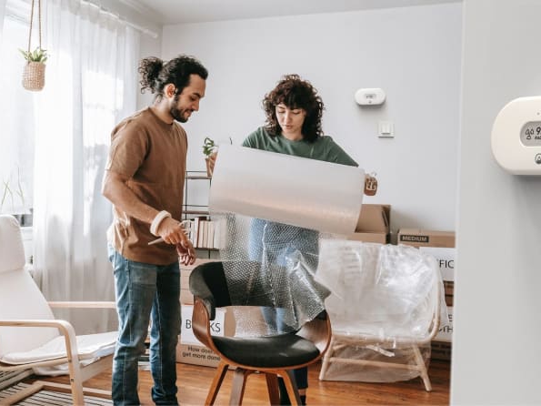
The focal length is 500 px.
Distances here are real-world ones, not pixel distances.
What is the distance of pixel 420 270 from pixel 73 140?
219cm

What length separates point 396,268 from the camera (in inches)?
115

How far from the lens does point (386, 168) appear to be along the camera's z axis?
3.43 meters

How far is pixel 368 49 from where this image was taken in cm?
346

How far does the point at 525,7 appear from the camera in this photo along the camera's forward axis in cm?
47

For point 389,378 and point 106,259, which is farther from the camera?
point 106,259

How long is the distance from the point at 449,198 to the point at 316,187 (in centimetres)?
217

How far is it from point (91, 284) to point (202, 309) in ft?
6.04

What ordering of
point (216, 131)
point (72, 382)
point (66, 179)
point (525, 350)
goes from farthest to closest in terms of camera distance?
point (216, 131) → point (66, 179) → point (72, 382) → point (525, 350)

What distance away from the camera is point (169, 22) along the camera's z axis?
12.9 ft

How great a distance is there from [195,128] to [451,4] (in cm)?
204

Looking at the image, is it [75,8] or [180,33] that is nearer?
[75,8]

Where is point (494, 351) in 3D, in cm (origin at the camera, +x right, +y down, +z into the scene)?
(22, 15, 49)

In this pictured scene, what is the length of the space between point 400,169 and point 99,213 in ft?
6.66

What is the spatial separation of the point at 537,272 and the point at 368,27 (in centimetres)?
328

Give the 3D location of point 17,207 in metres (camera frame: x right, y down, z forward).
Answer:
(-1.48, 0.02, 3.00)

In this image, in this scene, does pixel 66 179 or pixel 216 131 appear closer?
pixel 66 179

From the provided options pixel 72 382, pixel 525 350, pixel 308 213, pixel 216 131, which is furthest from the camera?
pixel 216 131

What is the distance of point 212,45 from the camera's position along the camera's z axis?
12.8ft

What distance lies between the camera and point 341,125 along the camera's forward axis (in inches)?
139

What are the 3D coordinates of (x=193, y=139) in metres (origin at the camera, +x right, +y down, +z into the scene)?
(-0.60, -0.49, 3.93)

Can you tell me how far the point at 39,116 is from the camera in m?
2.89

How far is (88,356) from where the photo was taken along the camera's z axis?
224 centimetres
